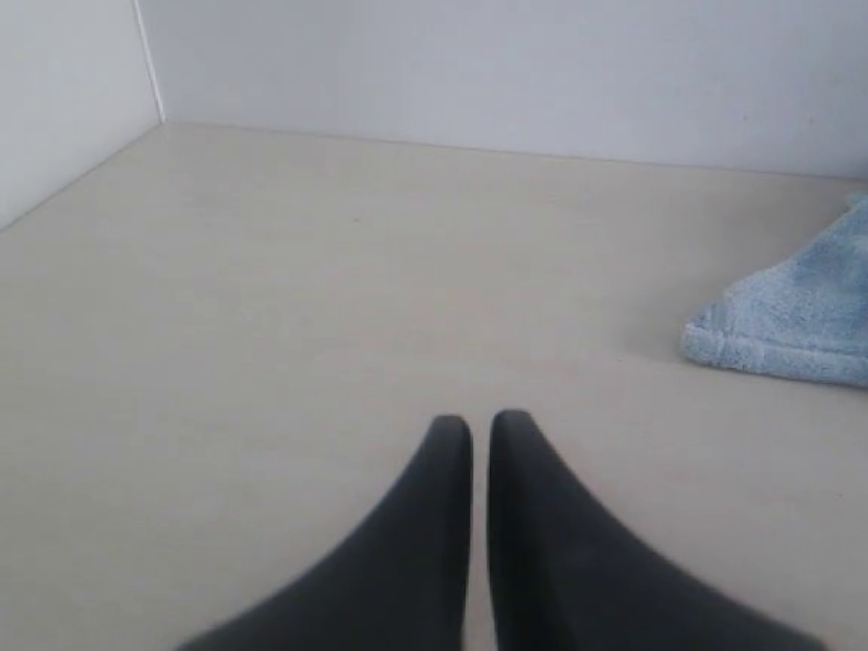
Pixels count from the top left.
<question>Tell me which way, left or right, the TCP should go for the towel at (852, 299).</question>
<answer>Right</answer>
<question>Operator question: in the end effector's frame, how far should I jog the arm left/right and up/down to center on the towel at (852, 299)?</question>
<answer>8.9 inches right / 3.3 inches down</answer>
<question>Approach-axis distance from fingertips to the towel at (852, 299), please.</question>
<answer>Roughly 12.9 inches</answer>
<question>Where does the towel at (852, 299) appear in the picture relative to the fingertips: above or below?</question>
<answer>Above</answer>
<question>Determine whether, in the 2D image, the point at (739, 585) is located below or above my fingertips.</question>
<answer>Below</answer>
